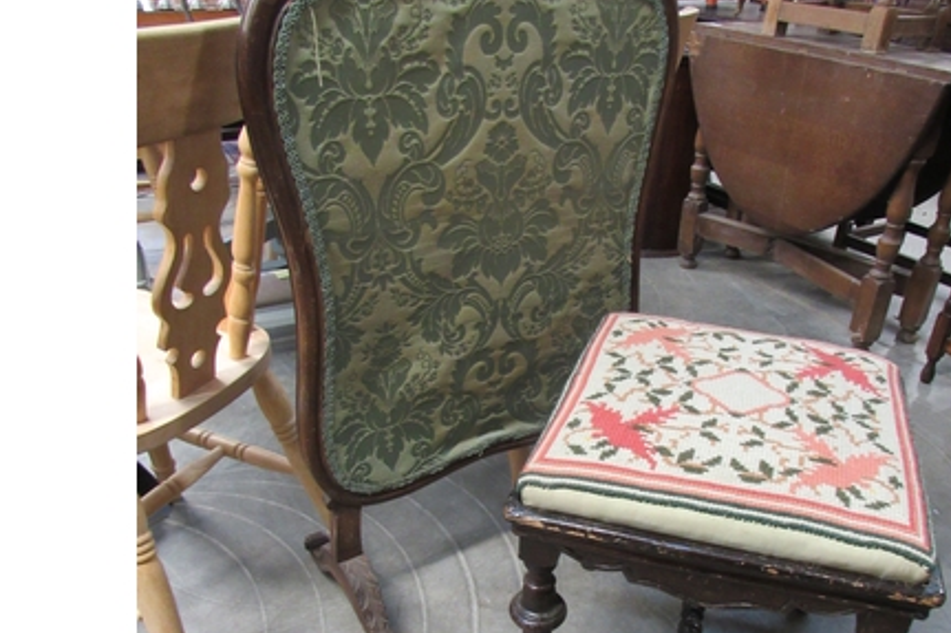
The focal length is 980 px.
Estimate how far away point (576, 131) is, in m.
1.279
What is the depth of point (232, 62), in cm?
103.0
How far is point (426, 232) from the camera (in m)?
1.213
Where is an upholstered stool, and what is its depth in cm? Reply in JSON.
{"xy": [727, 517], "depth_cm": 98.4}
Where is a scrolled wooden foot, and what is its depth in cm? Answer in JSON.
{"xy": [362, 601], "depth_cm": 141.3}
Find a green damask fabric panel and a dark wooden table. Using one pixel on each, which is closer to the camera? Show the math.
Green damask fabric panel: at (466, 190), depth ~ 122.0 cm
Dark wooden table: at (828, 162), depth ~ 216.1 cm
Depths: 122.0 < 216.1
Closer: green damask fabric panel
